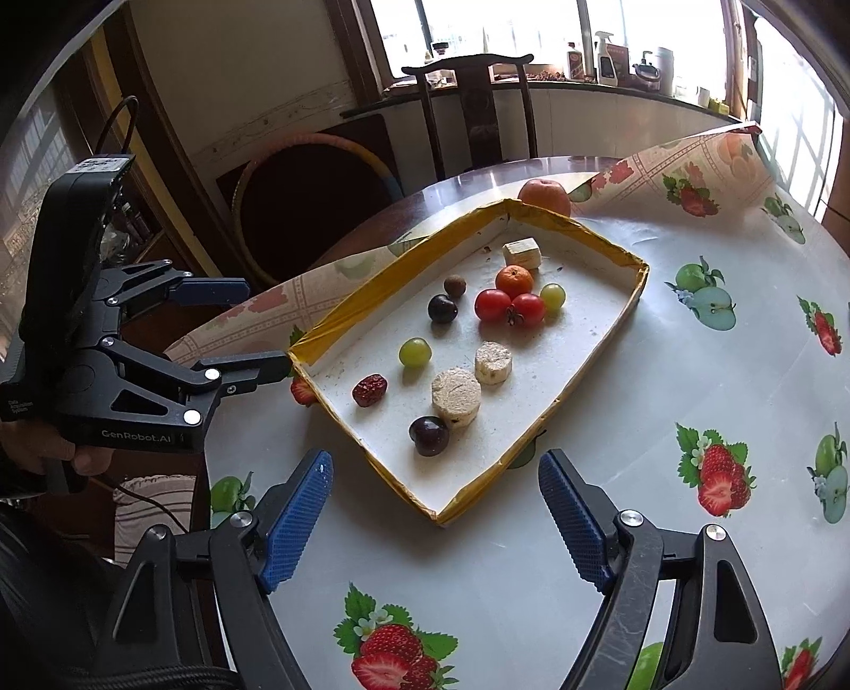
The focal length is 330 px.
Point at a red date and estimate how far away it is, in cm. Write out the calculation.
Pixel: (370, 390)
Opposite edges: (355, 401), (386, 380)
Span in the image = sqrt((386 - 355)^2 + (401 - 380)^2) = 37 px
True span: about 3.0 cm
Distance = focal length * true span / span in the image = 330 * 3.0 / 37 = 26.8 cm
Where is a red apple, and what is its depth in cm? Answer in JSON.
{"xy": [543, 195], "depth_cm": 32.7}
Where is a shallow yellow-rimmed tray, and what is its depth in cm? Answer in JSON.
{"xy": [567, 354], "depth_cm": 25.8}
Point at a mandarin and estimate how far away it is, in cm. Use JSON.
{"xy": [514, 280], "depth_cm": 28.6}
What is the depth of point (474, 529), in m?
0.19
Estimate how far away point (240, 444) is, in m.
0.28
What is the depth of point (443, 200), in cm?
52.8
